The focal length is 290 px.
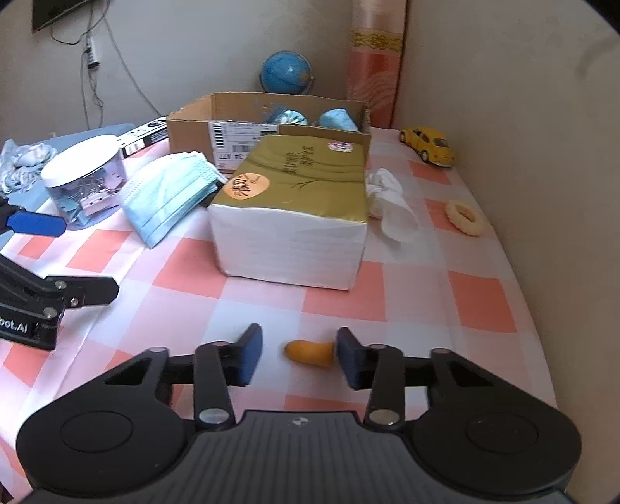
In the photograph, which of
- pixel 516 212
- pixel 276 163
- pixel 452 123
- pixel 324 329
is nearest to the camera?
pixel 324 329

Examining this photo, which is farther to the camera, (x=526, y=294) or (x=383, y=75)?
(x=383, y=75)

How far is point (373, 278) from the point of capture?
0.208 metres

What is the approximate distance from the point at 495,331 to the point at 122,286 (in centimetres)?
28.0

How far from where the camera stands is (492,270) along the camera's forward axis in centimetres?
22.1

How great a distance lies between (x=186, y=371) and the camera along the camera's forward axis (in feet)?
0.273

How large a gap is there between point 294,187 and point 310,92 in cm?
118.6

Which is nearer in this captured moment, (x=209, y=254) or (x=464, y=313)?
(x=464, y=313)

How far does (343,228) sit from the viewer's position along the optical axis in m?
0.161

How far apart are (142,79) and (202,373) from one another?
62.48 inches

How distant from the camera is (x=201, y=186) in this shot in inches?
8.79

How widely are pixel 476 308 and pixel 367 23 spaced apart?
0.823 meters

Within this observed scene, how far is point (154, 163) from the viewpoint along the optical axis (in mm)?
214

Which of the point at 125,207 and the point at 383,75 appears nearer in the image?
the point at 125,207

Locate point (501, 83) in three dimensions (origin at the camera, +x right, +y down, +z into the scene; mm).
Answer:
(241, -221, 236)

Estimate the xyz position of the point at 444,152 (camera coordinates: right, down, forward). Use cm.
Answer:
(20.5, -16.5, 36.1)

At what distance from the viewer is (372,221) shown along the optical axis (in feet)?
0.844

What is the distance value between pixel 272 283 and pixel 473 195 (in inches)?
11.60

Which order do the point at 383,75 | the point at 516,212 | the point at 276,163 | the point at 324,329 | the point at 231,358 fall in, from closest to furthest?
the point at 231,358
the point at 324,329
the point at 276,163
the point at 516,212
the point at 383,75

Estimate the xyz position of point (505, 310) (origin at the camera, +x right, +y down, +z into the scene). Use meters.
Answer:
(0.162, 0.036, 0.188)

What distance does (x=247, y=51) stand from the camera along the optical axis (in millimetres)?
991

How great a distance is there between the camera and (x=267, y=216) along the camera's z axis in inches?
6.41

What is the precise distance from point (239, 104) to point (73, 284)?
1.151ft
